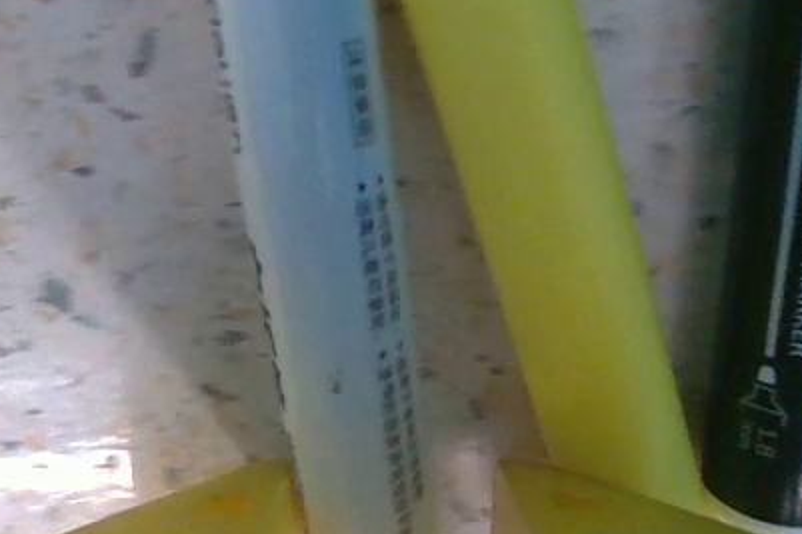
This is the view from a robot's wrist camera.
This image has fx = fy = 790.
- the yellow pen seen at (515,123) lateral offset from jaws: Right 1.0 centimetres
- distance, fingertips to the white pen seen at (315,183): 4.7 centimetres
